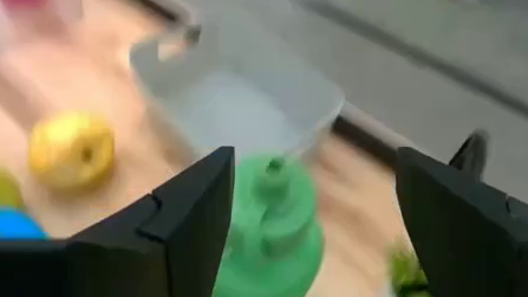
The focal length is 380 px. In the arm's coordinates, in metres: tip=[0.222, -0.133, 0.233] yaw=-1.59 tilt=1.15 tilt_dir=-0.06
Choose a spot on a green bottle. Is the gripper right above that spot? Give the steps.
Green bottle: pixel (269, 226)
Going straight down, the gripper lands at: (282, 279)
Offset right in the picture: about -0.007 m
Offset up in the picture: about 0.016 m
Picture right, in the arm's axes = (cos(yaw), sin(yaw)) = (cos(-1.59), sin(-1.59)) = (-0.019, -1.000)
Picture up, in the arm's axes = (-sin(yaw), cos(yaw)) = (1.000, -0.019)
Move = offset right * picture right + offset up * picture up = -0.007 * (-0.019, -1.000) + 0.016 * (1.000, -0.019) = (0.016, 0.007) m
New position = tip + move = (0.222, -0.133) + (0.016, 0.007) = (0.238, -0.126) m
Length of the move = sqrt(0.016^2 + 0.007^2) = 0.017 m
Lined up (within 0.02 m)? 0.017 < 0.02, so yes
